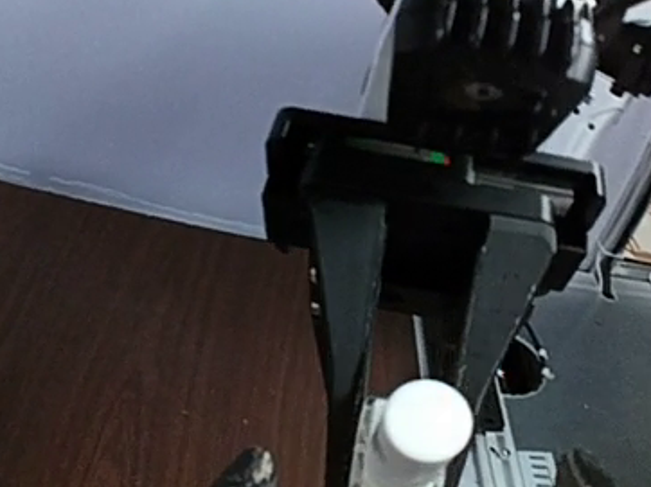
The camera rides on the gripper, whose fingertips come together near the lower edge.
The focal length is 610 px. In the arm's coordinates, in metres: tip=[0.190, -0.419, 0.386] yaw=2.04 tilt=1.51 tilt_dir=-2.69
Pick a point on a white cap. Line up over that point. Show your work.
White cap: pixel (423, 432)
Where the gripper would land: (416, 480)
Error right in the image ≈ 0.000 m
Error up in the image ≈ 0.006 m
Image right, in the arm's axes = (cos(yaw), sin(yaw)) = (cos(2.04), sin(2.04)) = (-0.452, 0.892)
Image up, in the arm's axes = (-sin(yaw), cos(yaw)) = (-0.892, -0.452)
Move = error right × image right + error up × image up = 0.000 × (-0.452, 0.892) + 0.006 × (-0.892, -0.452) = (-0.005, -0.003) m
Target = tip + move = (0.190, -0.419) + (-0.005, -0.003) = (0.185, -0.422) m
Distance to move = √((-0.005)² + (-0.003)²) = 0.006 m
Lined up before the move (within 0.02 m)? 0.006 < 0.02, so yes
